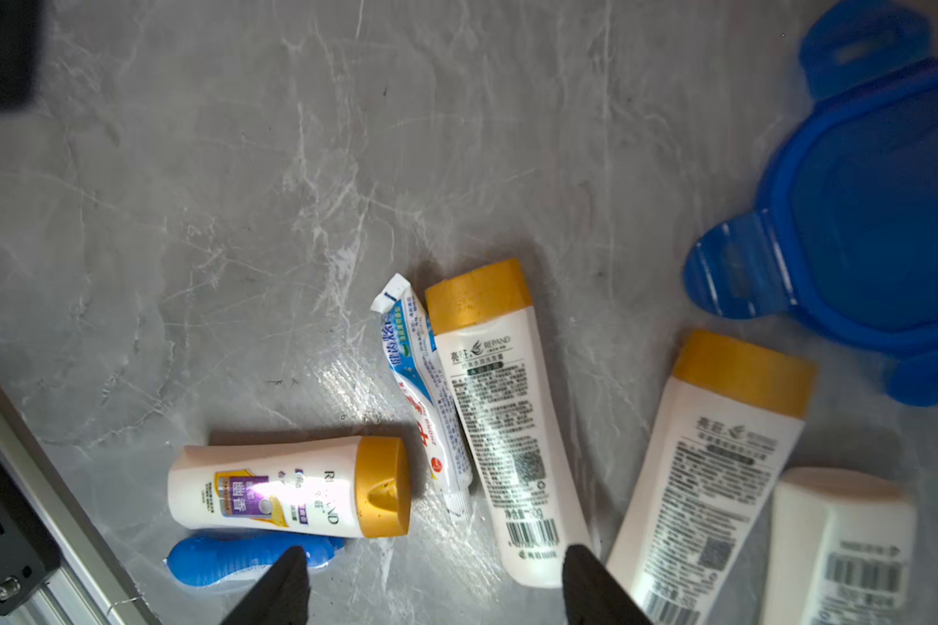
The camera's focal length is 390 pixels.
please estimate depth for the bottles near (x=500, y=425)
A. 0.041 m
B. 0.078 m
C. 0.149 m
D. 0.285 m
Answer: C
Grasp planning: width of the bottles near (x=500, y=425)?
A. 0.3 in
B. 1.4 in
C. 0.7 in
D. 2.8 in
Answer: B
